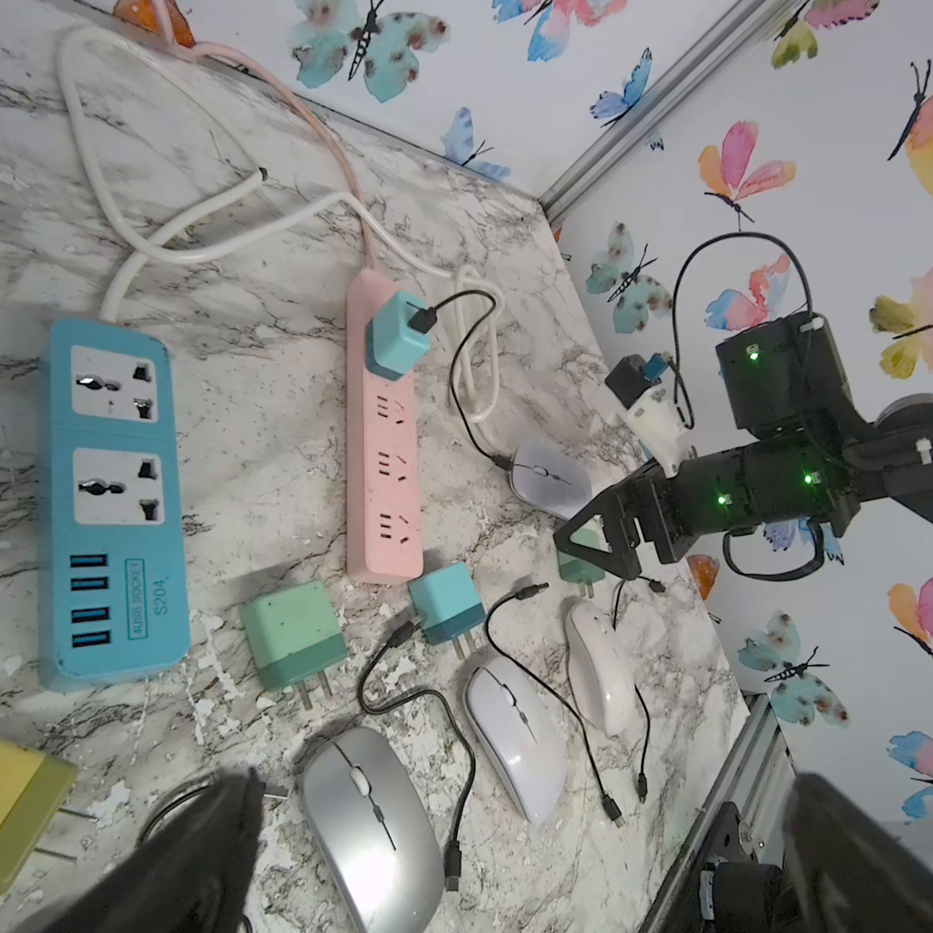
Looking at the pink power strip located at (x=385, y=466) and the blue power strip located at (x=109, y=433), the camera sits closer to the blue power strip.
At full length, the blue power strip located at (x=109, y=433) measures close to 15.9 centimetres.
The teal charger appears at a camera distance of 36.2 centimetres.
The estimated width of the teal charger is 4.5 centimetres.
